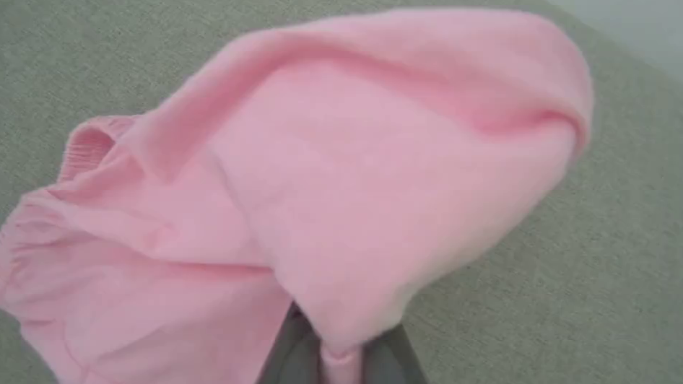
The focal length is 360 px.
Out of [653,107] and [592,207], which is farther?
[653,107]

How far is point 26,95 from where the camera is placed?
19.7 centimetres

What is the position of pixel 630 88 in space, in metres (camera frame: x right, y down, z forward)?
(0.219, -0.079, 0.270)

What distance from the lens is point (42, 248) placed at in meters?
0.15

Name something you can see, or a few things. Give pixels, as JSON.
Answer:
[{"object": "cloth", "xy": [329, 175]}]

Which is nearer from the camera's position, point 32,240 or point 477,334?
point 32,240

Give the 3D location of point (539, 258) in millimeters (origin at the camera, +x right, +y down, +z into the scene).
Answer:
(113, 38, 200)

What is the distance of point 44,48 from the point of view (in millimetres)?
209

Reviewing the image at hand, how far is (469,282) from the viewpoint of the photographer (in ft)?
0.62

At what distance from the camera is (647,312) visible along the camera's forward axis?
19.8 cm

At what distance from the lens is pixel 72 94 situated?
0.20 m

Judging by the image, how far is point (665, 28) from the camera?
0.34 m

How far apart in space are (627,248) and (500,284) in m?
0.09

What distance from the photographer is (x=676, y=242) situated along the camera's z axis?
22.1 cm

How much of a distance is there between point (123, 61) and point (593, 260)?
29.9 cm

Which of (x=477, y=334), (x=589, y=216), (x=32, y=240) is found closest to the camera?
(x=32, y=240)

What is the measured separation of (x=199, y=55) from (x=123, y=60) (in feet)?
0.14

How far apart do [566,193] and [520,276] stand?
2.55 inches
